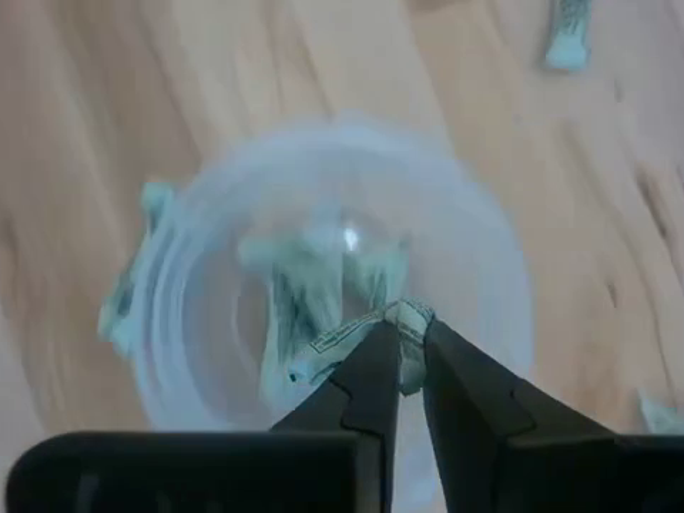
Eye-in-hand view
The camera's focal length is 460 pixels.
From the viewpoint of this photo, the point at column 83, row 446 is 3.6 cm away.
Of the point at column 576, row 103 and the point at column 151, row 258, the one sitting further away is the point at column 576, row 103.
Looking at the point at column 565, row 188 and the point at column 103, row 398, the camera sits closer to the point at column 103, row 398.
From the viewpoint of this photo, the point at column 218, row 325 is 16.7 cm away.
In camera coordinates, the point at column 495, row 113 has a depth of 19.2 cm.
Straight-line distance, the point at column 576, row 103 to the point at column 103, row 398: 22.2 cm.
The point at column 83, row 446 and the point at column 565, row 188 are 20.0 cm apart.
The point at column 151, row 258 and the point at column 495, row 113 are 14.7 cm apart.
